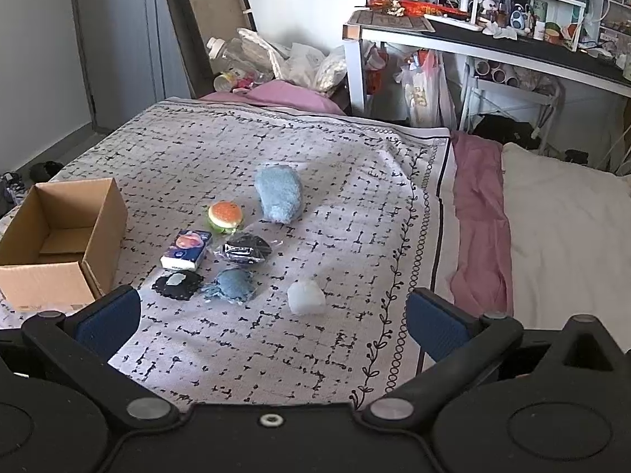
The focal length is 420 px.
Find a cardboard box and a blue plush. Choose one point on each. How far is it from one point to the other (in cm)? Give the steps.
Cardboard box: pixel (57, 253), depth ≈ 60.3 cm
Blue plush: pixel (279, 185), depth ≈ 62.3 cm
Gap in the image plane ≈ 37.6 cm
Depth gap = 62.3 − 60.3 = 2.0 cm
Total distance = √(gap in the image plane² + depth gap²) = √(37.6² + 2.0²) = 37.7 cm
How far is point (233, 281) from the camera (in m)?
0.526
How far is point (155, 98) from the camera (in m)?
1.820
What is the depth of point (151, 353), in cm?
44.8
